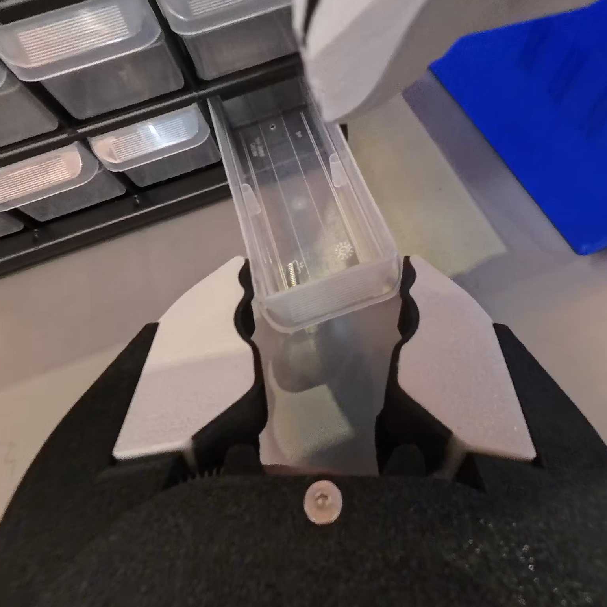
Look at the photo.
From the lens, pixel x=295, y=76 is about 15.6 centimeters away.
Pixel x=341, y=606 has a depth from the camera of 4.2 centimeters.
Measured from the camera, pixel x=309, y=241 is 17.1 centimeters away.
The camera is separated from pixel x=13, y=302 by 20.4 centimeters.
